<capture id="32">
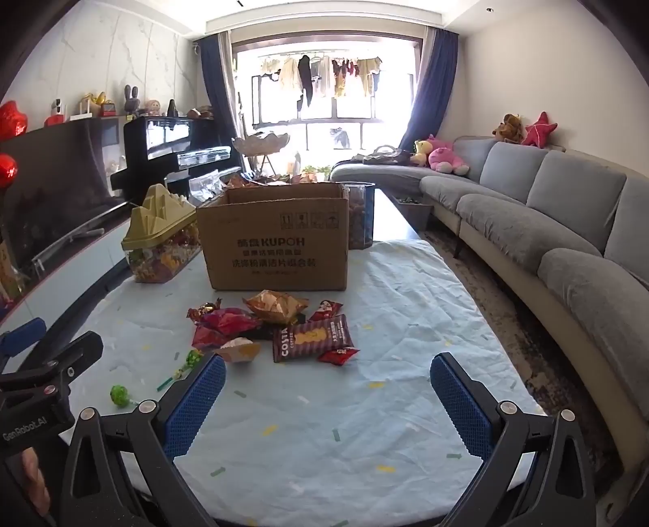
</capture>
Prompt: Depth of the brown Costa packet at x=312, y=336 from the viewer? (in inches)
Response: 11.2 inches

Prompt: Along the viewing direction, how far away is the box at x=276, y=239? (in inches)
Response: 14.1 inches

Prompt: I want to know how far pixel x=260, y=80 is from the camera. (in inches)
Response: 127.2 inches

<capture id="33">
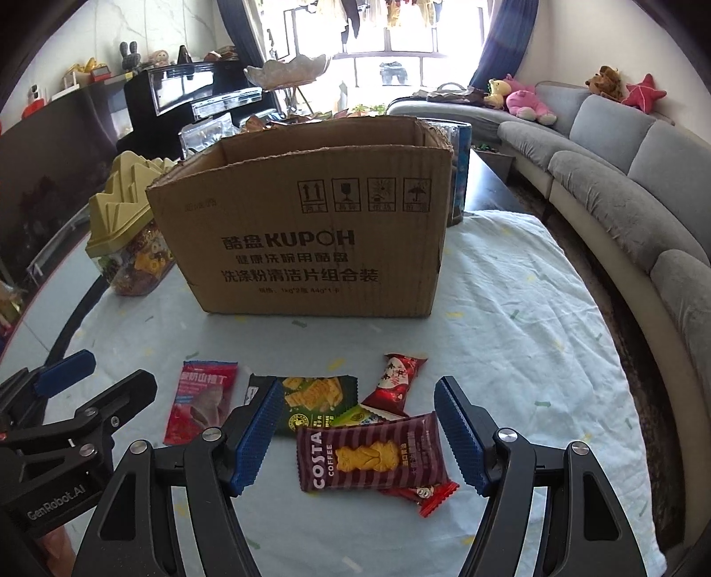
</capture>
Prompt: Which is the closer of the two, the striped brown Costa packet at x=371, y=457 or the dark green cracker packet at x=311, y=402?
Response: The striped brown Costa packet

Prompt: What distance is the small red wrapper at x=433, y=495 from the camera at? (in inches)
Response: 5.0 inches

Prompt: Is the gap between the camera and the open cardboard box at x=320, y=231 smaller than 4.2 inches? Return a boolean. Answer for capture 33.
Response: False

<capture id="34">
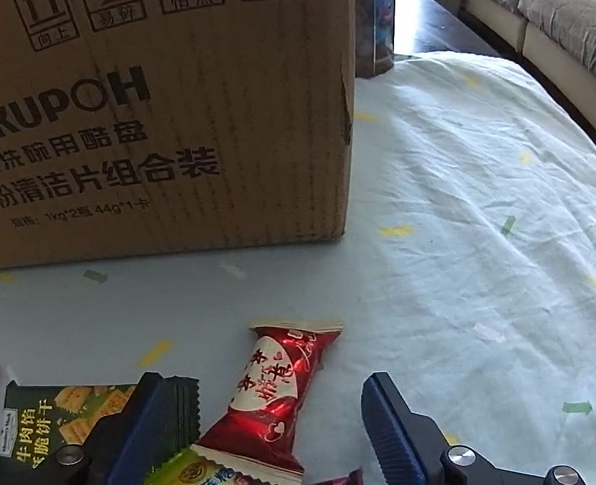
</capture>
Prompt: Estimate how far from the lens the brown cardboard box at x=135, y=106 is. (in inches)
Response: 4.3 inches

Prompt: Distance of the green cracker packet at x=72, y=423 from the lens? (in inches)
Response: 4.4 inches

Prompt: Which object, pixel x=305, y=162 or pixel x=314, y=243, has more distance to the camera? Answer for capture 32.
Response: Pixel x=305, y=162

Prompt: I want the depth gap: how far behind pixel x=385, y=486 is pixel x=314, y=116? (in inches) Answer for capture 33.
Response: 15.5 inches

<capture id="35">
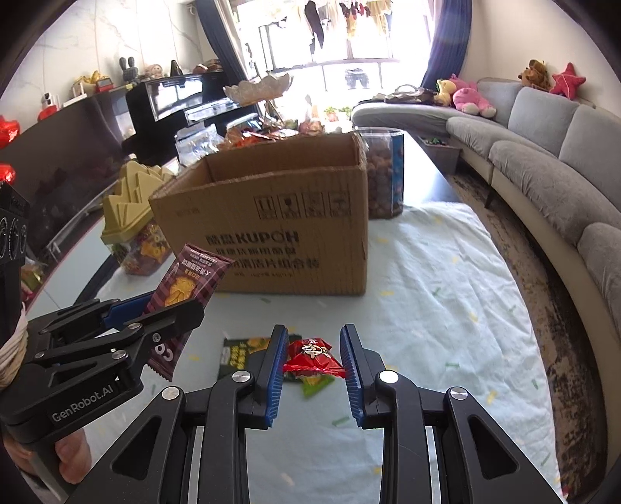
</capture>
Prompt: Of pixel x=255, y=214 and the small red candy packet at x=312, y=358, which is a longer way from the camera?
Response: Pixel x=255, y=214

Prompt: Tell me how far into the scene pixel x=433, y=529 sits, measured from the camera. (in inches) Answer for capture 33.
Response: 4.9 inches

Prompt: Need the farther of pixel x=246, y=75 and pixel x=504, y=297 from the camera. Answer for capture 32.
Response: Pixel x=246, y=75

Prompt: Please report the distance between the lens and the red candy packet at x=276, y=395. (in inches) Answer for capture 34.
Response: 4.4 inches

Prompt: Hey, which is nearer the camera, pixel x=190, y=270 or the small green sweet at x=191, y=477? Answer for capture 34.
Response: The small green sweet at x=191, y=477

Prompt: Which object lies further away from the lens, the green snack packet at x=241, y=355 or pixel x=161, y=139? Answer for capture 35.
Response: Pixel x=161, y=139

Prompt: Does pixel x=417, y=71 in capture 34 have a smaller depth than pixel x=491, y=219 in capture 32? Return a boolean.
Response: True

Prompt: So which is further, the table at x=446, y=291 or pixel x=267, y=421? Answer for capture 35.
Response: The table at x=446, y=291

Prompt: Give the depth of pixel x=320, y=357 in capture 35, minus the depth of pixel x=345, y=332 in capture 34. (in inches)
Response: -1.6 inches

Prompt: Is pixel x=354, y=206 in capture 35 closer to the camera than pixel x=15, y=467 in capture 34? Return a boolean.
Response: False

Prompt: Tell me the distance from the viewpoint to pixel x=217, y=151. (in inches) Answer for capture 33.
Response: 9.9 inches

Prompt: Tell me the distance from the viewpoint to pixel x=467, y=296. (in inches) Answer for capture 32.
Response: 15.1 inches

